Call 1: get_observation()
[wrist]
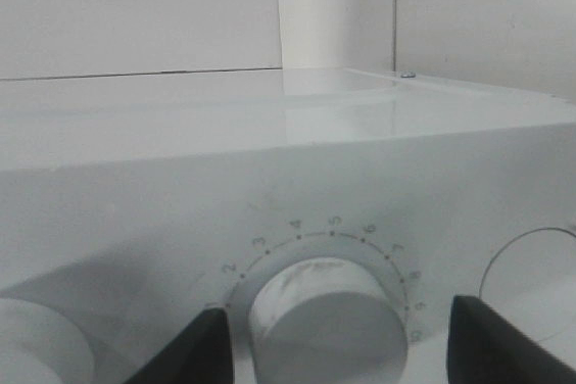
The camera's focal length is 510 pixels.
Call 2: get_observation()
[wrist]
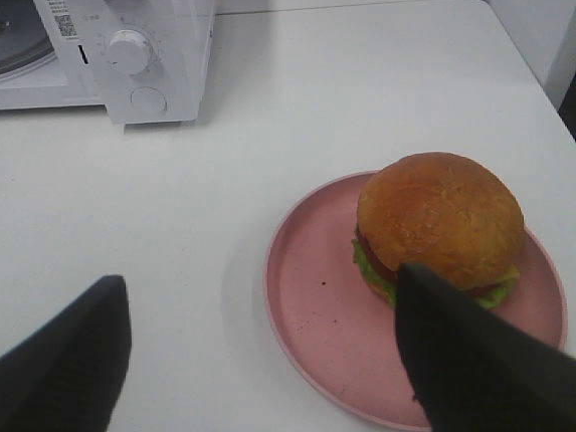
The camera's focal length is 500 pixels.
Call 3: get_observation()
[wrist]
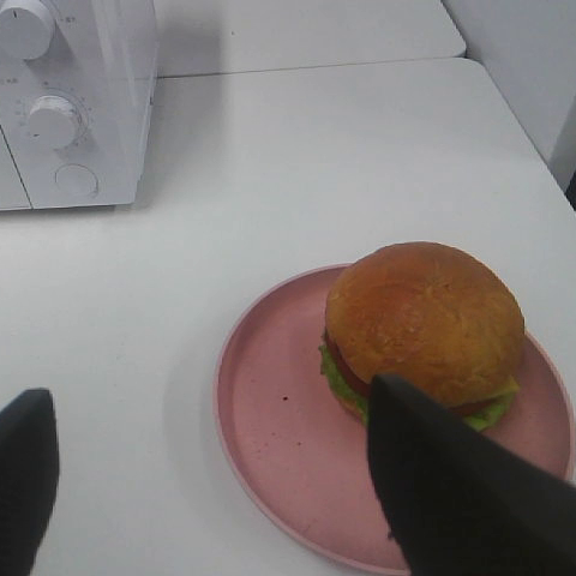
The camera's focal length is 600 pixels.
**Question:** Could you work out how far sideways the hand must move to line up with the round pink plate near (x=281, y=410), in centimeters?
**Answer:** I'd say 5.5 cm right.

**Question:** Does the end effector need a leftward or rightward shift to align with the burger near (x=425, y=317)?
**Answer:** Right!

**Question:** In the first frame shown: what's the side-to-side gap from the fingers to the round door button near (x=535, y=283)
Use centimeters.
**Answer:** About 5.8 cm right, I think.

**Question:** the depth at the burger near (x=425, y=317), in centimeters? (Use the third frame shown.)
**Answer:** It's about 31.6 cm away.

